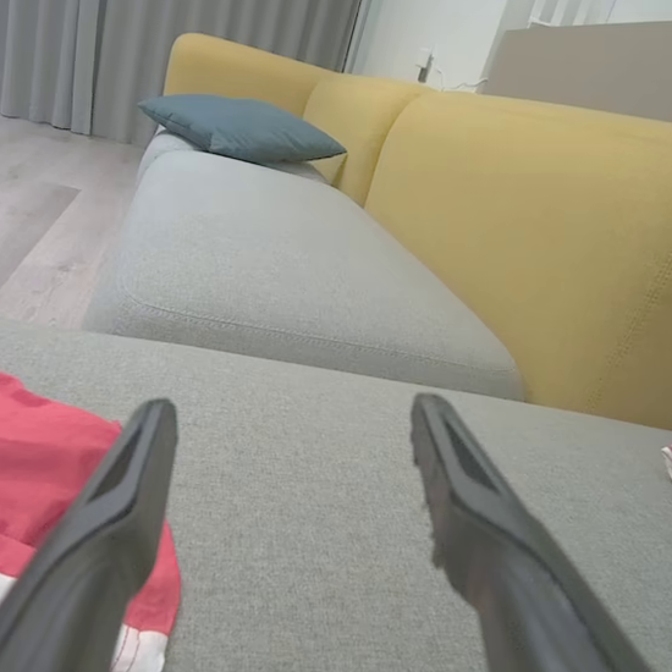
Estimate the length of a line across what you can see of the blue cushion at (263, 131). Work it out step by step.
True span ≈ 63.8 cm
Edges: (141, 109), (344, 147)
Apparent span = √((344 − 141)² + (147 − 109)²) = 207 px
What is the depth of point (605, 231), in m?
0.751
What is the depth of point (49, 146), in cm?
293.7
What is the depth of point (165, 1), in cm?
329.3
